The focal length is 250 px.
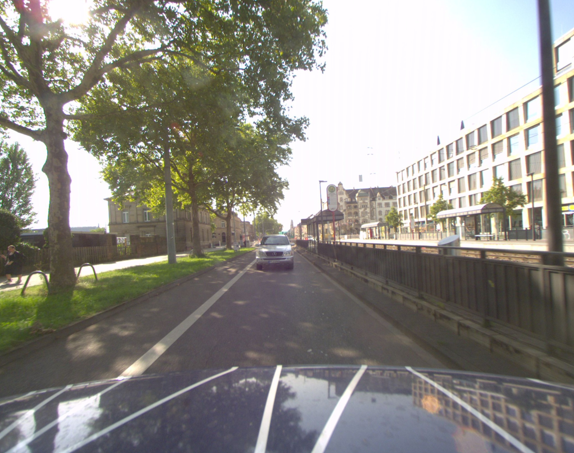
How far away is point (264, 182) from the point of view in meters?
26.9

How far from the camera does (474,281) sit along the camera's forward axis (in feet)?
10.3

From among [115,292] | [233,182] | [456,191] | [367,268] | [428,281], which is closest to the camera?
[428,281]

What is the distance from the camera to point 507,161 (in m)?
40.0

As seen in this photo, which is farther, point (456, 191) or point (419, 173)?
point (419, 173)

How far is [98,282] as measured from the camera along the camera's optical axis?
9.96m

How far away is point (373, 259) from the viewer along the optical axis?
21.4ft

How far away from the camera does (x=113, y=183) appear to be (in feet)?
64.1

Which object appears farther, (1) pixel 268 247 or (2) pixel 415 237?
(2) pixel 415 237

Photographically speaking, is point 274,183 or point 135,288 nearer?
point 135,288

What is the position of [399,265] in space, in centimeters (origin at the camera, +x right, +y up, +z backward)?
(228, -80, -512)

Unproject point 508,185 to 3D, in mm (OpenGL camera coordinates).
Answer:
(33818, 6171, -39945)

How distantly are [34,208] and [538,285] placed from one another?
3934 cm

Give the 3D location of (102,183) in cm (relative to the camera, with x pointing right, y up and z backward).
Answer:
(-1750, 404, -2342)

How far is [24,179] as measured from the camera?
1035 inches

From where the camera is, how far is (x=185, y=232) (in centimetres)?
4164

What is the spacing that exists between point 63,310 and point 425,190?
5909cm

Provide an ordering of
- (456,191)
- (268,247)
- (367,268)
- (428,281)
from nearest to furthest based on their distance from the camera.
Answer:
(428,281) < (367,268) < (268,247) < (456,191)

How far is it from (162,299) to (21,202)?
101 ft

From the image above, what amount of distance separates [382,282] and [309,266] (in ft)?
26.7

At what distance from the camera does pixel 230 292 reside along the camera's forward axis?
778 centimetres

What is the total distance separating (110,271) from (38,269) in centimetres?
495

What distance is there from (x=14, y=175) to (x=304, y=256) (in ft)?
101
